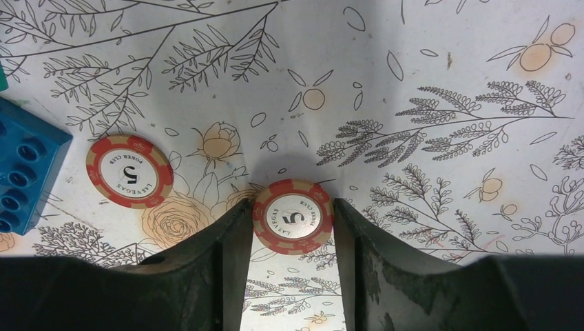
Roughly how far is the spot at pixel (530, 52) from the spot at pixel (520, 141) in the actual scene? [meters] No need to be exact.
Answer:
~0.04 m
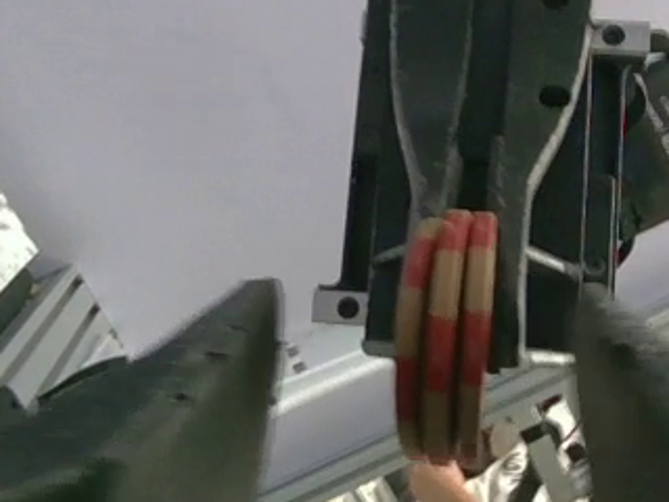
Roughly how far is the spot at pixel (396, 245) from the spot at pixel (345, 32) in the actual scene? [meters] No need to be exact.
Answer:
~0.57 m
